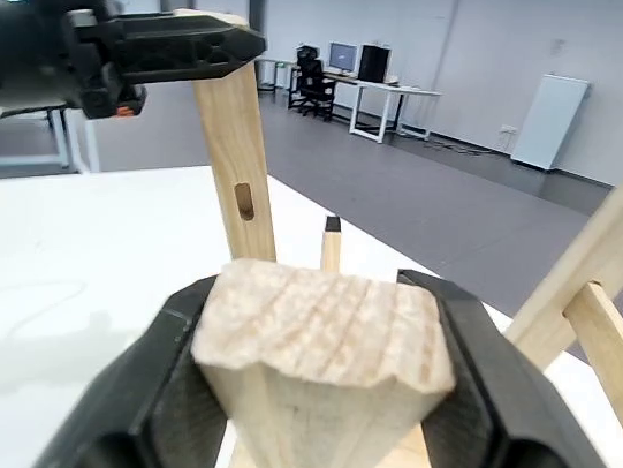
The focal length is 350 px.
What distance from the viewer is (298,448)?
3.05 inches

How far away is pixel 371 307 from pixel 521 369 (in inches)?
1.17

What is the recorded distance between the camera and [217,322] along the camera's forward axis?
0.068 metres

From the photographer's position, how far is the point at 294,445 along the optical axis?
0.077 m

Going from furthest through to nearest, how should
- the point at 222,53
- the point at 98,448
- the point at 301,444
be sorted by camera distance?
the point at 222,53 > the point at 301,444 > the point at 98,448

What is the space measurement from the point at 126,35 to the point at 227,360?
0.164 m

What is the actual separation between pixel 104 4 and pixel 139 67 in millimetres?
28

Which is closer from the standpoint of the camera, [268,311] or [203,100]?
[268,311]

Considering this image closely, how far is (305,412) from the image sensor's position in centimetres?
6.6

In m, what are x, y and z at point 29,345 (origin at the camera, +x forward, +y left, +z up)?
(0.309, 0.243, -0.096)

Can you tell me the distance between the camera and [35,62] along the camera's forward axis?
164mm

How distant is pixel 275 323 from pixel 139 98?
0.165m

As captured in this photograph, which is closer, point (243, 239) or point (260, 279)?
point (260, 279)

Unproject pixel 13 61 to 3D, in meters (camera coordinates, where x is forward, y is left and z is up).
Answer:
(0.162, 0.130, 0.075)

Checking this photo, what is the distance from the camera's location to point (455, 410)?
0.064 m

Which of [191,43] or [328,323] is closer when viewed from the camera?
[328,323]

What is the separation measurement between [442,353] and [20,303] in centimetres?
42.1

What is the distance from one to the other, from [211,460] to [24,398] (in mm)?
281

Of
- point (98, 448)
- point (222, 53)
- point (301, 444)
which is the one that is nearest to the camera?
point (98, 448)

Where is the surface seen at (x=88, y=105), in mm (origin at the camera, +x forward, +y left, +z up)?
(164, 99, 57)

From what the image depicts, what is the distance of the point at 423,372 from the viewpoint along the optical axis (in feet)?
0.207

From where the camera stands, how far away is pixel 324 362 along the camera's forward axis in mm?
61

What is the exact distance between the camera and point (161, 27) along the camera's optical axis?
0.547 feet
